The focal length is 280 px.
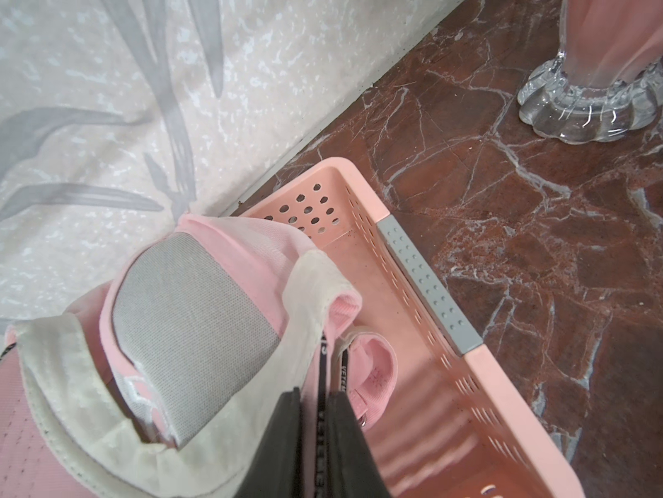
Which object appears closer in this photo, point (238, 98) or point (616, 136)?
point (616, 136)

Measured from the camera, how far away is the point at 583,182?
22.8cm

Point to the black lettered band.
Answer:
(321, 387)

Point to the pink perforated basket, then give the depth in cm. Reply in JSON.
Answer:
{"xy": [511, 399], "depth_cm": 12.2}

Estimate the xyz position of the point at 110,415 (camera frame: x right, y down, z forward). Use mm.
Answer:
(-103, 72, 123)

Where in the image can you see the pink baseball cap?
(196, 301)

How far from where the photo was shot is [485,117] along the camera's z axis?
27.6 centimetres

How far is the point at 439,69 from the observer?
0.317 m

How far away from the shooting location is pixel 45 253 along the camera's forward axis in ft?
0.866

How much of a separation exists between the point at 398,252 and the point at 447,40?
0.977ft

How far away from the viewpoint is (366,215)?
0.610 ft

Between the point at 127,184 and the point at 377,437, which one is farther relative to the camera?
the point at 127,184

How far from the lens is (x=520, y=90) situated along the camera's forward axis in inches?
10.85

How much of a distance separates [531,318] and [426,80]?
249 millimetres

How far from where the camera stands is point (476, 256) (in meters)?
0.230

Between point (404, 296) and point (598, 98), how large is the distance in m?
0.202

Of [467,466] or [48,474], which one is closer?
[48,474]

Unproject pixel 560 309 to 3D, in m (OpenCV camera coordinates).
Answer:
(0.154, 0.039, 0.201)

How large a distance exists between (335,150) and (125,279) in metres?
0.244

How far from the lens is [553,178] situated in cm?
23.6
